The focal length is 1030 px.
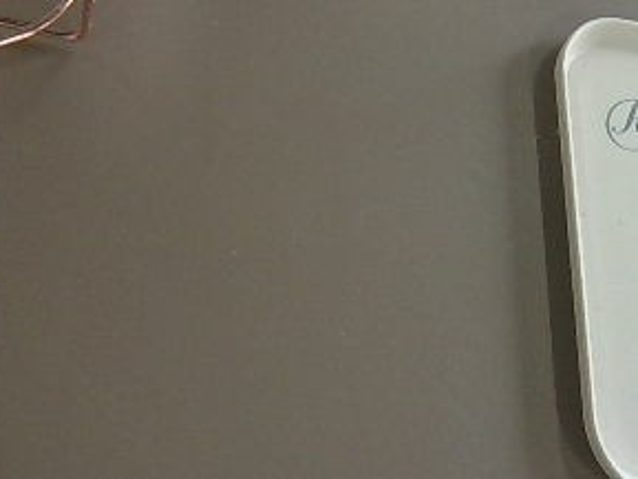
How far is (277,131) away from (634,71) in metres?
0.18

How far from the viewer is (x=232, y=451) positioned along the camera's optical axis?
0.38 metres

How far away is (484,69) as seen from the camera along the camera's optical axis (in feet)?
1.50

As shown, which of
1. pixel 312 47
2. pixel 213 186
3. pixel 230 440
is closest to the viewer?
pixel 230 440

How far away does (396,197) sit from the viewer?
42.7 centimetres

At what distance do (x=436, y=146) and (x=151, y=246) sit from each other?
0.13 m

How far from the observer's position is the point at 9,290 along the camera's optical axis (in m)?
0.37

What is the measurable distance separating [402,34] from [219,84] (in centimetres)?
8.9

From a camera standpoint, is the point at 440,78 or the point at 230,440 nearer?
the point at 230,440

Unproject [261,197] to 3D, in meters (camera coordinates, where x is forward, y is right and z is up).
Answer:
(0.410, -0.023, 0.017)

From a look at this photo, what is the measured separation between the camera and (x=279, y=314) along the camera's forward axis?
398 mm

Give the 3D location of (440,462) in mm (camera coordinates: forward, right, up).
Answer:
(400, 47, -85)

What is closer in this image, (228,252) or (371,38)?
(228,252)

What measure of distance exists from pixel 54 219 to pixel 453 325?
160 millimetres

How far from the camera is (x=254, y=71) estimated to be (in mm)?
425

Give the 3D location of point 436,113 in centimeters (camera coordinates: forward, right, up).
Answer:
(44.4, 5.1, 5.5)

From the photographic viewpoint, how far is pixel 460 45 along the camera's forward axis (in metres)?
0.46

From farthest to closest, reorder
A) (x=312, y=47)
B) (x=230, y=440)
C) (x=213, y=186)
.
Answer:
(x=312, y=47) → (x=213, y=186) → (x=230, y=440)

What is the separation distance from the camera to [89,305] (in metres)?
0.38

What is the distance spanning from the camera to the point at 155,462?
371 mm

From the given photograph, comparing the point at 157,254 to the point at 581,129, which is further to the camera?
the point at 581,129

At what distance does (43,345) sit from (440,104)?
0.19 m

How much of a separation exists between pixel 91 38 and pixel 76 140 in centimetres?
4.4
